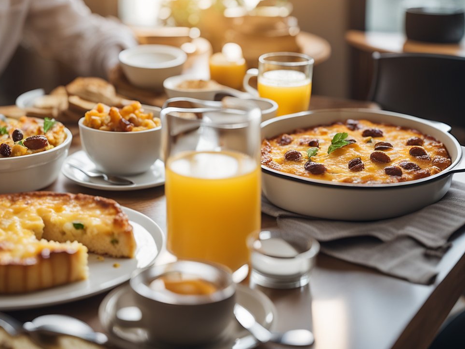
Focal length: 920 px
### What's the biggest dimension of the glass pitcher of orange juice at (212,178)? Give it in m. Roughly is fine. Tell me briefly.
That's around 0.16 metres.

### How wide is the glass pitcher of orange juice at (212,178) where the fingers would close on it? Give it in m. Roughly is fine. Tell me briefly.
0.09 metres wide.

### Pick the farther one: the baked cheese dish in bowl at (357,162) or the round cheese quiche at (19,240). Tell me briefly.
The baked cheese dish in bowl is further away.

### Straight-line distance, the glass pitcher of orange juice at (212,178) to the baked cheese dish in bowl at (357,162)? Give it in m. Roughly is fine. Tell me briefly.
That's roughly 0.27 metres.

